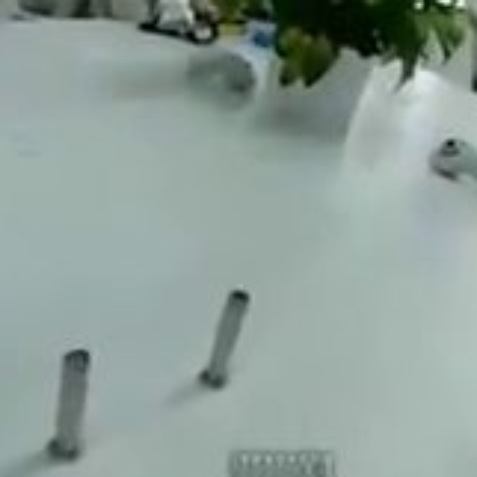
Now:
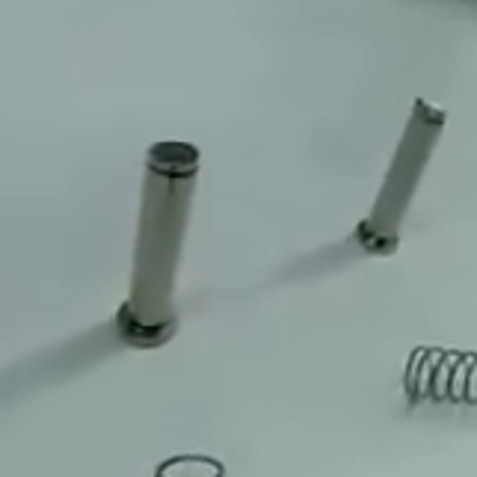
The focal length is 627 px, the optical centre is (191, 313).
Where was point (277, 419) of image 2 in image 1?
out of view
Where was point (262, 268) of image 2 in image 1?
[137, 408]
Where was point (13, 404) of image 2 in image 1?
out of view
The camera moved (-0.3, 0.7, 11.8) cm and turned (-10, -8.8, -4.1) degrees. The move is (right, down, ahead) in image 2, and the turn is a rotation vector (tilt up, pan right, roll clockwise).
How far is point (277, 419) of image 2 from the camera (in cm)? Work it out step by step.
Same point in image 1: out of view, so can't triangulate
Depth ≈ 16.5 cm
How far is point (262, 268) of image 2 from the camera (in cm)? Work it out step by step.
Same point in image 1: (137, 408)
Lens distortion: small
Corrected for the turn = (137, 408) rotated by (10, 8.8, 4.1) degrees = (231, 297)
Disparity in x = 231 - 262 = -31 px
Pixels from centre = 231 - 191 = 40 px
Depth = (focal length · move right - pixels from centre · move ahead) / disparity = (627 · (-0.3) - 40 · 11.8) / (-31) = (-188.1 - 472) / (-31) = -660.1 / (-31) = 21.3 cm
